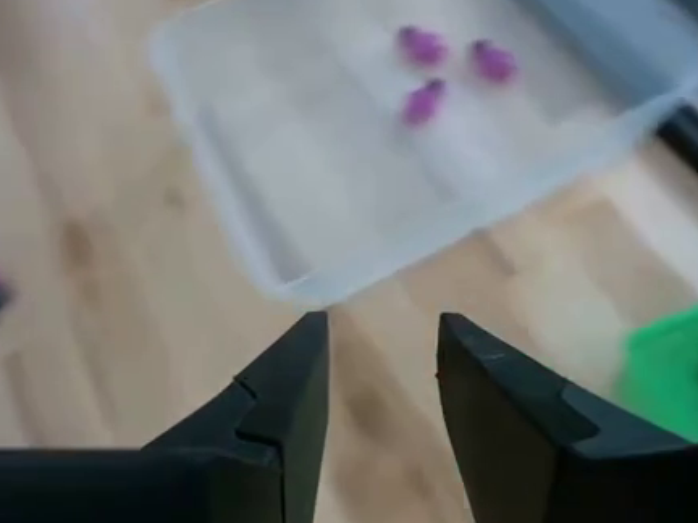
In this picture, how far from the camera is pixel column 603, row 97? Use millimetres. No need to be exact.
approximately 333 mm

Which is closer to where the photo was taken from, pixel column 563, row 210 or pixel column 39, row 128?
pixel column 563, row 210

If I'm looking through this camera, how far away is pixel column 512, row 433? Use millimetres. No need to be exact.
approximately 73 mm

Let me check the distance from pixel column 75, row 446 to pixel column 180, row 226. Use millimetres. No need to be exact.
approximately 134 mm

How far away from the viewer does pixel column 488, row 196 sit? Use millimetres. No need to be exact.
approximately 313 mm

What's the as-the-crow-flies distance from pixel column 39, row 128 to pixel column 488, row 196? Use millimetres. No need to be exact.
approximately 306 mm

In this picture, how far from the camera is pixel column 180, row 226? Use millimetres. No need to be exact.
approximately 321 mm

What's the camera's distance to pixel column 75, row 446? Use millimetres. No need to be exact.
approximately 274 mm

